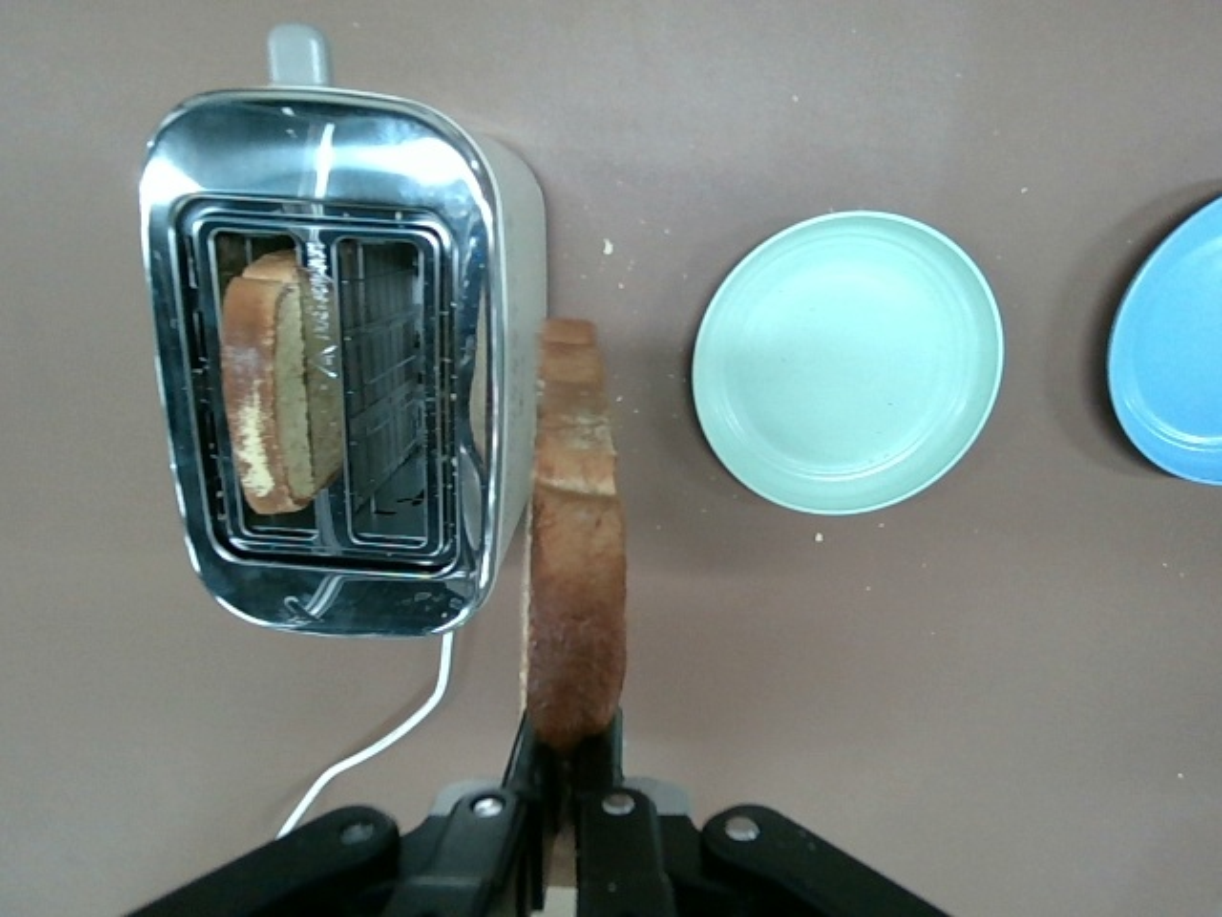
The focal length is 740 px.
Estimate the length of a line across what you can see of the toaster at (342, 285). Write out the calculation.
Actual span: about 24.6 cm
Edge pixels: (342, 90), (342, 635)
Apparent span = 635 - 90 = 545 px
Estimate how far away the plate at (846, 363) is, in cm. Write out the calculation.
Actual span: about 19.8 cm
Edge pixels: (694, 362), (1001, 362)
Apparent span = 1001 - 694 = 307 px
Depth = focal length * actual span / apparent span = 740 * 19.8 / 307 = 47.7 cm
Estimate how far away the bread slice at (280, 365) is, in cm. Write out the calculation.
Actual span: about 10.7 cm
Edge pixels: (274, 253), (288, 511)
Apparent span = sqrt((288 - 274)^2 + (511 - 253)^2) = 258 px
Depth = focal length * actual span / apparent span = 740 * 10.7 / 258 = 30.7 cm
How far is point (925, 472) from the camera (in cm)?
50.3
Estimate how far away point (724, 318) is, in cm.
48.0
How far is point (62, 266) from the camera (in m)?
0.489
